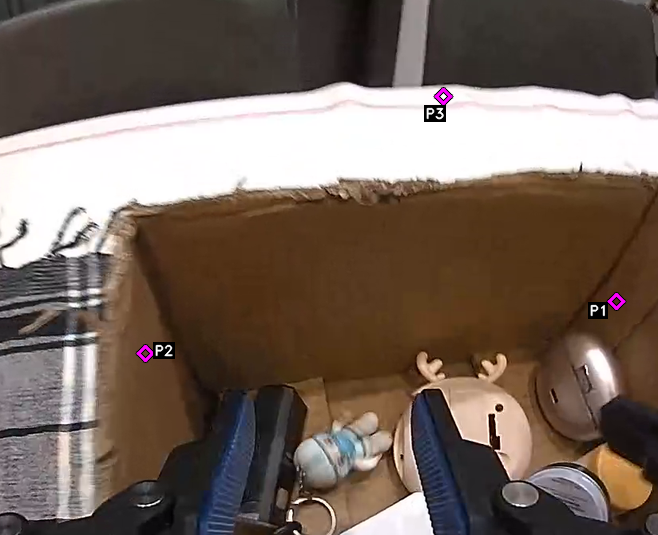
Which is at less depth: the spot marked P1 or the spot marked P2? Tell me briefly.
The spot marked P2, by the look of it.
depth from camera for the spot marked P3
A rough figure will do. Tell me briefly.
It's 486 mm away.
